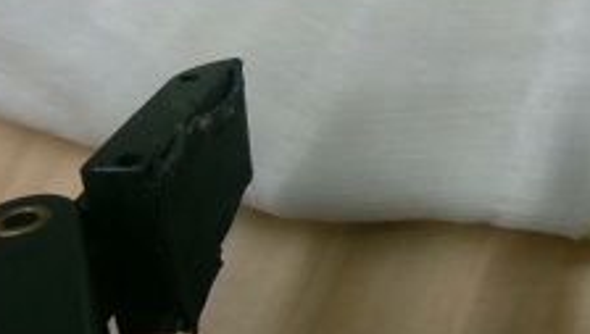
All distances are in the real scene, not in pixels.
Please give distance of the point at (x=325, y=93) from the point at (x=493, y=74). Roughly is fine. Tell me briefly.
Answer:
Around 0.04 metres, point to point.
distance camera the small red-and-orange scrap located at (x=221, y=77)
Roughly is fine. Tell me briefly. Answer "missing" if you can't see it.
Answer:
missing
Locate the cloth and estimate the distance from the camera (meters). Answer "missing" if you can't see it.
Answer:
(x=388, y=22), 0.13 metres
